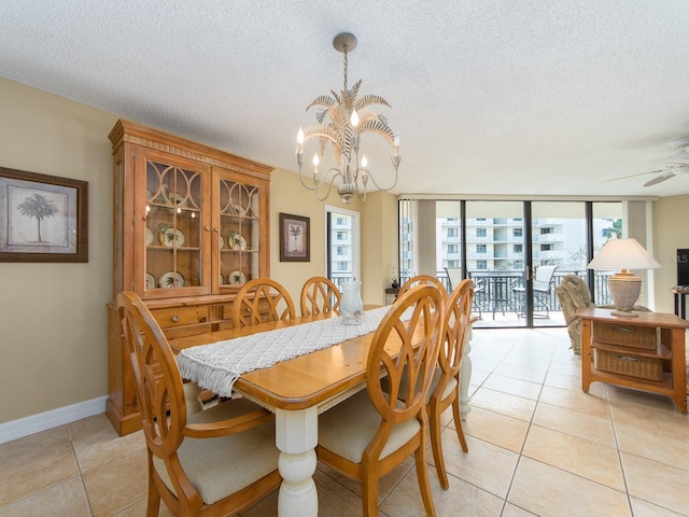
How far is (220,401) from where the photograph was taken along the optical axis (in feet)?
5.37

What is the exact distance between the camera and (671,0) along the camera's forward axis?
1.31 meters

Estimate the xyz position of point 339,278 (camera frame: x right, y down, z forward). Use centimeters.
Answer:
(-10, 39, 580)

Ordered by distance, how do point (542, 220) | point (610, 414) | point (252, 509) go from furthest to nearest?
point (542, 220) > point (610, 414) > point (252, 509)

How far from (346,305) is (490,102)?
182 centimetres

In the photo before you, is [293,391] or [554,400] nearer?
[293,391]

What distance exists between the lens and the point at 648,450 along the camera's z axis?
1.75 m

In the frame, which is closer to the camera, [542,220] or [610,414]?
[610,414]

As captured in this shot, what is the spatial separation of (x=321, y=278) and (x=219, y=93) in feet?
5.06

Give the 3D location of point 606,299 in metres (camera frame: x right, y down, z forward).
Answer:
(4.95, 0.78, 5.55)

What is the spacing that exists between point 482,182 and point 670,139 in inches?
71.7

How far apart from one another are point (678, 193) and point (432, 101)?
18.0ft

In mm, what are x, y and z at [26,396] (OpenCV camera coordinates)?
(-2096, 911, 1936)

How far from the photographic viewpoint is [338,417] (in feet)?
4.11

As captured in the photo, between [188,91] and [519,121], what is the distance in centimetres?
255

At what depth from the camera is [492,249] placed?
528 cm

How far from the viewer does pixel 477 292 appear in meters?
5.56

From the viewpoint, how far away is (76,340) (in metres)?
2.13

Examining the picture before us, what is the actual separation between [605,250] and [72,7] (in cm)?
398

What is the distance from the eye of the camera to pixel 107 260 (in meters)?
2.25

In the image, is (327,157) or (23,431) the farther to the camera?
(327,157)

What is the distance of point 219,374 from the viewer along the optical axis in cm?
107

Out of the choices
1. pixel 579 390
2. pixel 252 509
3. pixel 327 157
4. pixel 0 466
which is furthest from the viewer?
pixel 327 157
